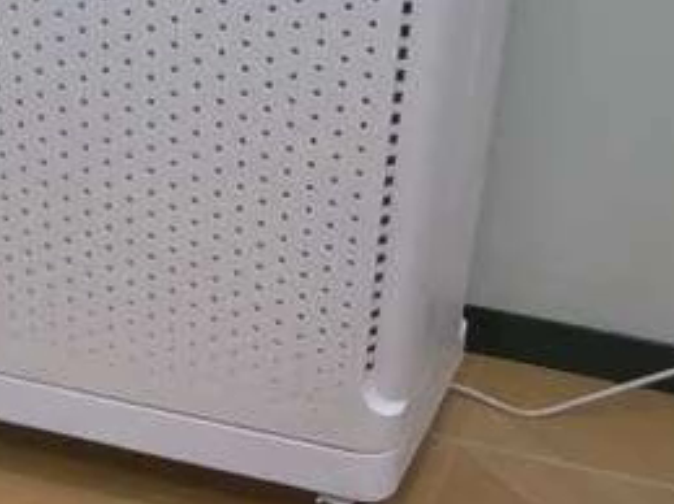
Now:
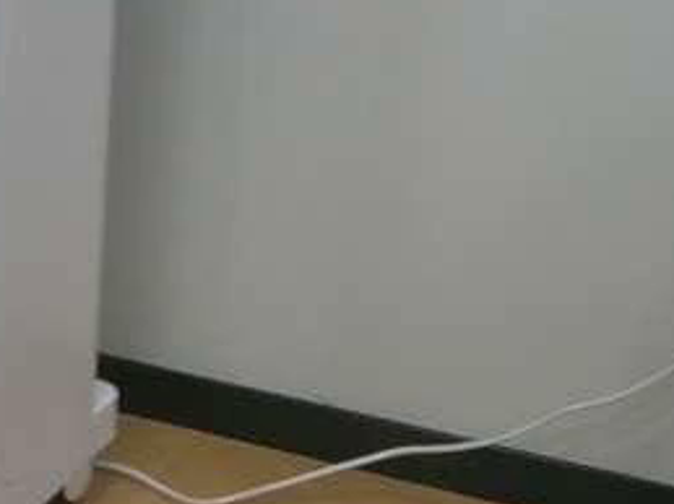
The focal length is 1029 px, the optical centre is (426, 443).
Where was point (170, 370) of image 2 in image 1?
[479, 307]
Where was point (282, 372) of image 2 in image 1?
[578, 306]
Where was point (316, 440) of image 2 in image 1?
[610, 363]
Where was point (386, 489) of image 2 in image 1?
[671, 403]
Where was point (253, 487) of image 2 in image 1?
[566, 401]
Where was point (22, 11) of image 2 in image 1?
[484, 13]
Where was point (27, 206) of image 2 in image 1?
[466, 165]
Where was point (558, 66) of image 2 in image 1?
out of view
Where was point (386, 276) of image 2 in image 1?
out of view
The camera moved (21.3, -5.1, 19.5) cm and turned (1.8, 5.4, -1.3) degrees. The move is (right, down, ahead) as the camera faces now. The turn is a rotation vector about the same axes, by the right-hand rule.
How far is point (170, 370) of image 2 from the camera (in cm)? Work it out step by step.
Match in image 1: (479, 307)
Lens distortion: small
Without the rotation = (479, 307) rotated by (-1.8, -5.4, 1.3) degrees = (385, 340)
Shift in x = 385 - 170 = 215 px
Pixels from centre = 385 - 426 = -41 px
Depth = (focal length × move right - pixels from centre × move ahead) / shift = (1029 × 21.3 - (-41) × 19.5) / 215 = (21917.7 - (-799.5)) / 215 = 22717.2 / 215 = 105.7 cm
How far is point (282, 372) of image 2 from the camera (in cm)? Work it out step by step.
Match in image 1: (578, 306)
Lens distortion: small
Without the rotation = (578, 306) rotated by (-1.8, -5.4, 1.3) degrees = (482, 342)
Shift in x = 482 - 282 = 200 px
Pixels from centre = 482 - 426 = 56 px
Depth = (focal length × move right - pixels from centre × move ahead) / shift = (1029 × 21.3 - 56 × 19.5) / 200 = (21917.7 - 1092) / 200 = 20825.7 / 200 = 104.1 cm
